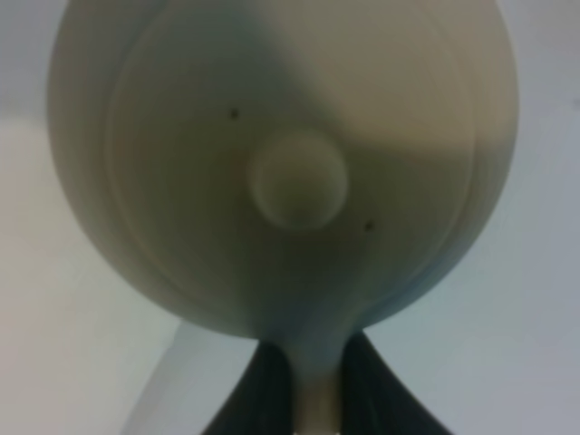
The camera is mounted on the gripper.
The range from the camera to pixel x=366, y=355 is 4 inches.
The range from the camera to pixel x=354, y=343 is 4 inches.
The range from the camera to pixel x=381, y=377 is 4 inches.
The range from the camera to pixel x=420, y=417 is 3 inches.
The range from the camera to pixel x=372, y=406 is 3 inches.
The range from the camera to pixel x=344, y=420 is 4 inches.
